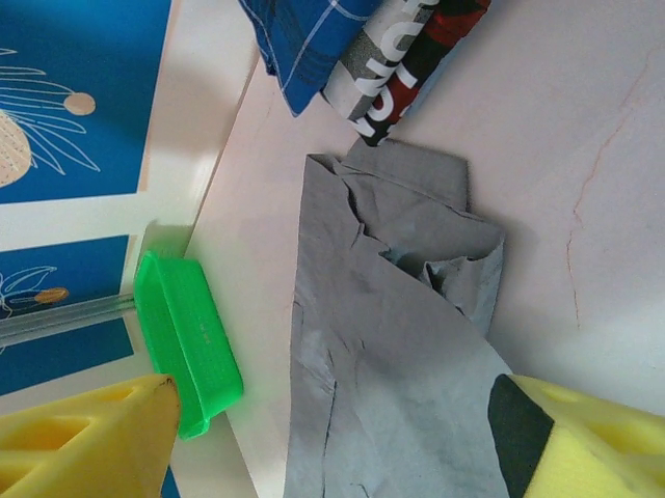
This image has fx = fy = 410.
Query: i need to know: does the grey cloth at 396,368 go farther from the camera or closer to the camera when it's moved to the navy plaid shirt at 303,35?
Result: closer
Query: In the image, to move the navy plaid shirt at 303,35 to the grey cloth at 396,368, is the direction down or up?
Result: down
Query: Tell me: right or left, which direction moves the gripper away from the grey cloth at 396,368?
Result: left
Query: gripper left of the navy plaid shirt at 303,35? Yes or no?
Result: No.
